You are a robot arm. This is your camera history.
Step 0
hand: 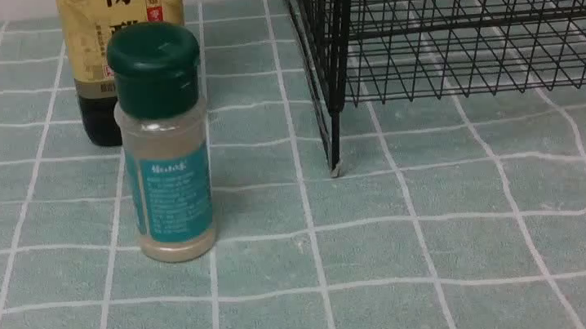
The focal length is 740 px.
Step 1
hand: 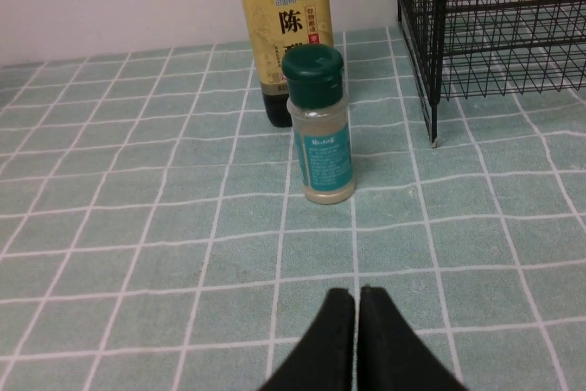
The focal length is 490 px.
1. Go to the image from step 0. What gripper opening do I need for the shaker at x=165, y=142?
Around 0.035m
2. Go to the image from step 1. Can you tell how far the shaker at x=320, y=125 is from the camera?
Around 0.298m
